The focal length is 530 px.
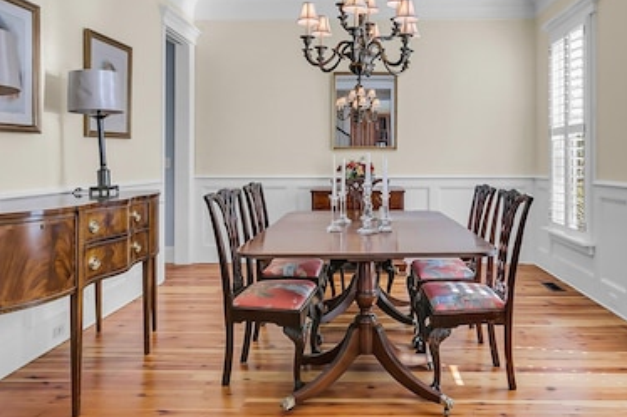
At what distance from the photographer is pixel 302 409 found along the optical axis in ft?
8.00

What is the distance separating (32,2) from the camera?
2939 millimetres

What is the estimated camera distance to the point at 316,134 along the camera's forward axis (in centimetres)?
546

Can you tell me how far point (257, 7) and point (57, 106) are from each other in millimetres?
2770

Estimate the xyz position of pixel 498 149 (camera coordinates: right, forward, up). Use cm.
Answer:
(192, 538, 61)

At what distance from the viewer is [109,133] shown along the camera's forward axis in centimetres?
376

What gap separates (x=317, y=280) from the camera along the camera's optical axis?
306 cm

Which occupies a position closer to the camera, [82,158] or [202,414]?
[202,414]

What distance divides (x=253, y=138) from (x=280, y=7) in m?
1.37

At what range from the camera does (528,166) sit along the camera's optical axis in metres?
5.37

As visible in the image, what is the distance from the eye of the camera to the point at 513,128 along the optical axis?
5.34m

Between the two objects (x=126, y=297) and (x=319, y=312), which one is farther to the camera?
(x=126, y=297)

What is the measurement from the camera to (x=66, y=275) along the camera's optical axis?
231cm

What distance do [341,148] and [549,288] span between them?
2.35 m

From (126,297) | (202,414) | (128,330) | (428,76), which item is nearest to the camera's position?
(202,414)

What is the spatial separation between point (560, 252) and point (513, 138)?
1290 mm

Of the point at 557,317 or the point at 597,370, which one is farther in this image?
the point at 557,317

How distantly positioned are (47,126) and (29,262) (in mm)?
1279

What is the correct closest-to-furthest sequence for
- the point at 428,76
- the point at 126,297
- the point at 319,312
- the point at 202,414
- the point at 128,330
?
the point at 202,414 < the point at 319,312 < the point at 128,330 < the point at 126,297 < the point at 428,76

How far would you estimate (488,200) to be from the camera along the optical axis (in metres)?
3.30

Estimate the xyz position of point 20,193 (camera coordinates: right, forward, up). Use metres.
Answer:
(-1.51, 2.89, 0.09)

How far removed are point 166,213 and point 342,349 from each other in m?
3.72

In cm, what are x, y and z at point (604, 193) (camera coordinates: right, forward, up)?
(213, 378, 11)
